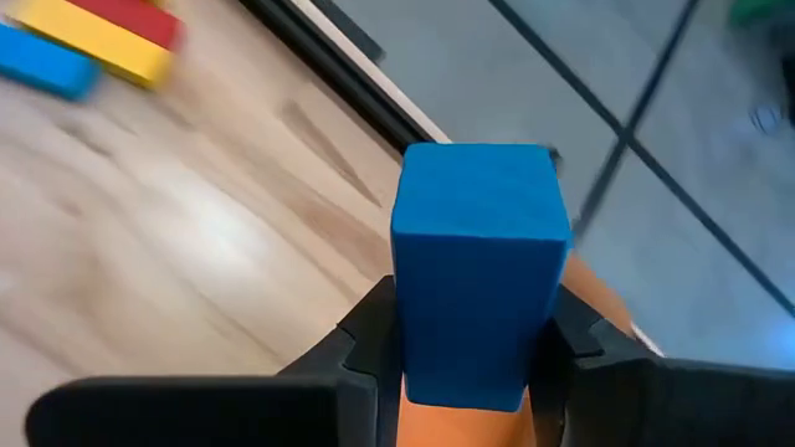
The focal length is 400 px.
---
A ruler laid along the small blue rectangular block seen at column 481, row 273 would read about 2.4 inches.
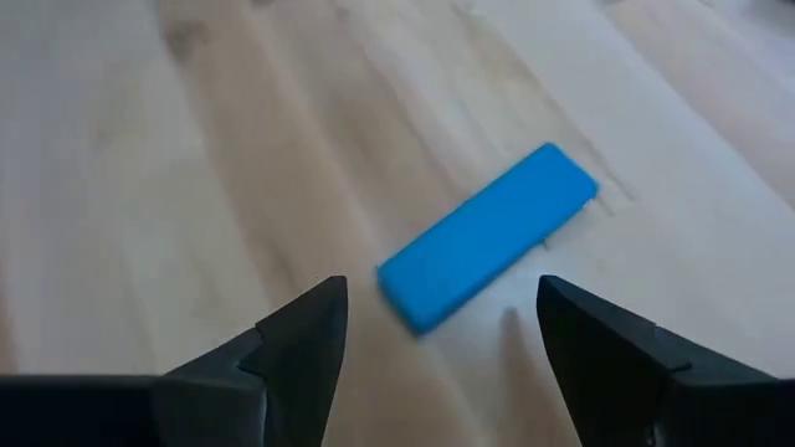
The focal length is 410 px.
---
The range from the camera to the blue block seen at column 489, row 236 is 5.0 inches.
